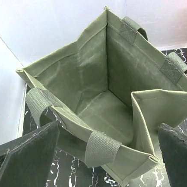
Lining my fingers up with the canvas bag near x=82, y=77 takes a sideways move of 2.5 inches to the left.
